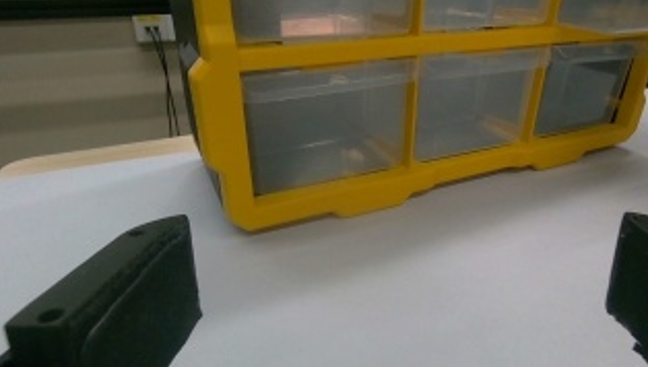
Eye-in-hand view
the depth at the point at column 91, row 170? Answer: Roughly 41.7 cm.
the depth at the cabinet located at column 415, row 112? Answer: Roughly 32.4 cm.
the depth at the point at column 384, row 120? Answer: Roughly 32.3 cm.
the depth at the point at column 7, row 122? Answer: Roughly 155.5 cm.
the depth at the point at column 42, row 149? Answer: Roughly 162.4 cm.
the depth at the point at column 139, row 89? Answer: Roughly 165.5 cm.
